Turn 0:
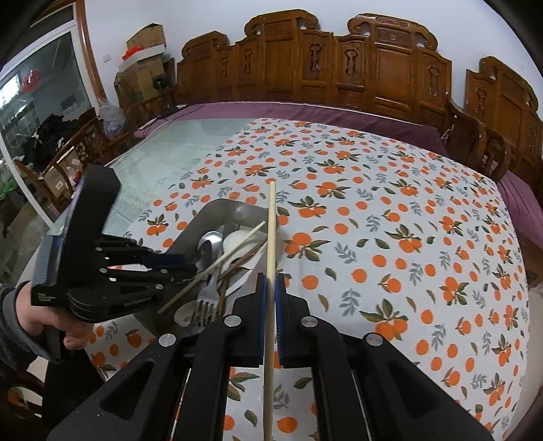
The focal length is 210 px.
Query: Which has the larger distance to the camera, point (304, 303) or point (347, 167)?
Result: point (347, 167)
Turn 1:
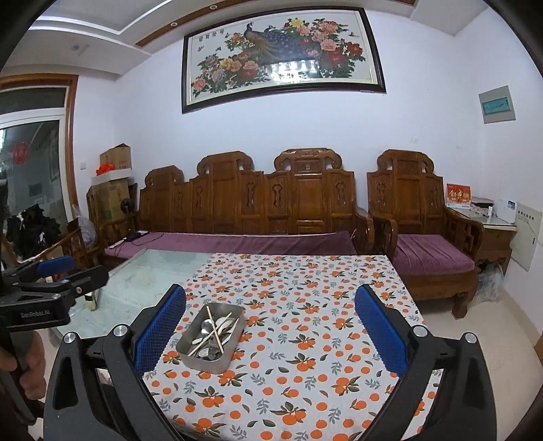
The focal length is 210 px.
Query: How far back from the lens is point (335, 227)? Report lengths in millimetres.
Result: 1509 mm
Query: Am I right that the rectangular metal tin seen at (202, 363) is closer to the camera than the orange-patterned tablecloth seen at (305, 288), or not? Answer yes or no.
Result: yes
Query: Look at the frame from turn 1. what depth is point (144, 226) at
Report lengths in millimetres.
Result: 1953 mm
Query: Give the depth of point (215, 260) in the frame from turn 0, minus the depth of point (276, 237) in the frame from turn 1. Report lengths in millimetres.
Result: -1248 mm
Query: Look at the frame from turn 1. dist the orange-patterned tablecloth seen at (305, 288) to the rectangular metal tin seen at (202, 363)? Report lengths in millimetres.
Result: 439 mm
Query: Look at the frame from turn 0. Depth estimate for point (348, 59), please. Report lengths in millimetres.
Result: 830 mm
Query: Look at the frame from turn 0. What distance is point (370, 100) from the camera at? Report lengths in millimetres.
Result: 911 mm
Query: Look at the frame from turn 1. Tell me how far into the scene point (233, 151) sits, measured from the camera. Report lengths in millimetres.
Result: 1645 mm
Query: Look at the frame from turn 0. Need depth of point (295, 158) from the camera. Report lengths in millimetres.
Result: 457 mm
